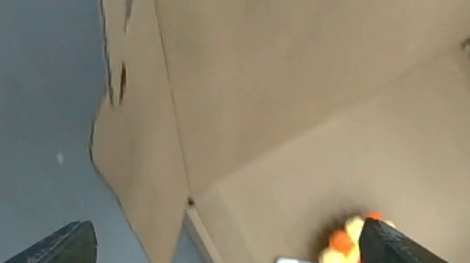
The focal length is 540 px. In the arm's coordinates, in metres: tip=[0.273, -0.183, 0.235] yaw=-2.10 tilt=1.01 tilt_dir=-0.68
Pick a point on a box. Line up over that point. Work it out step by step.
Box: pixel (323, 57)
Spot straight below the gripper: (153, 234)
Gap right in the image: about 0.071 m
Gap up in the image: about 0.085 m
Image right, in the arm's axes = (cos(yaw), sin(yaw)) = (cos(-2.10), sin(-2.10)) = (-0.505, -0.863)
Image up, in the arm's axes = (-sin(yaw), cos(yaw)) = (0.863, -0.505)
Move = gap right * image right + gap up * image up = 0.071 * (-0.505, -0.863) + 0.085 * (0.863, -0.505) = (0.038, -0.104) m
New position = tip + move = (0.273, -0.183) + (0.038, -0.104) = (0.311, -0.287) m
Length of the move = sqrt(0.038^2 + (-0.104)^2) = 0.111 m
Lined up already (within 0.02 m)? 0.111 >= 0.02, so no
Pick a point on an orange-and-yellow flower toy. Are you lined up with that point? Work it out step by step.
Orange-and-yellow flower toy: pixel (340, 260)
Spot straight below the gripper: (153, 234)
Gap right in the image: about 0.123 m
Gap up in the image: about -0.017 m
Image right, in the arm's axes = (cos(yaw), sin(yaw)) = (cos(-2.10), sin(-2.10)) = (-0.505, -0.863)
Image up, in the arm's axes = (-sin(yaw), cos(yaw)) = (0.863, -0.505)
Move = gap right * image right + gap up * image up = 0.123 * (-0.505, -0.863) + (-0.017) * (0.863, -0.505) = (-0.077, -0.098) m
New position = tip + move = (0.273, -0.183) + (-0.077, -0.098) = (0.196, -0.281) m
Length of the move = sqrt((-0.077)^2 + (-0.098)^2) = 0.125 m
Lined up (within 0.02 m)? 0.125 >= 0.02, so no
